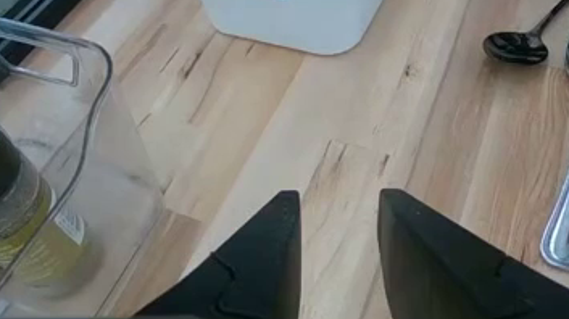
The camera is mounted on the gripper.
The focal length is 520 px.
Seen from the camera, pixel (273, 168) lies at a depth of 324 mm.
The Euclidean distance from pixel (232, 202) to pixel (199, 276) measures 247 mm.
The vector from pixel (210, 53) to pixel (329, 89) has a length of 102 mm.
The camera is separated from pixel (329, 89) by 354 mm.
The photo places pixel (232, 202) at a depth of 315 mm.
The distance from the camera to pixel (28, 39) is 278 mm.
